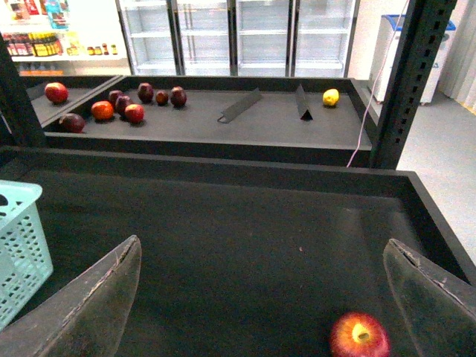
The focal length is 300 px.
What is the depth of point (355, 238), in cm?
67.0
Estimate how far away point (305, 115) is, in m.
1.250
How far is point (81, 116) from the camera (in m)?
1.272
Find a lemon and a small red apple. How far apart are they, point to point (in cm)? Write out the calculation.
Lemon: pixel (332, 96), depth ~ 133.8 cm
Small red apple: pixel (358, 336), depth ~ 41.1 cm
Offset across the image ~ 65.7 cm
Depth offset = 133.8 - 41.1 = 92.7 cm
Distance = sqrt(offset across the image**2 + depth offset**2) = sqrt(65.7**2 + 92.7**2) = 113.6 cm
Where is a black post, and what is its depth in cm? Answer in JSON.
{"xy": [401, 82], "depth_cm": 68.1}
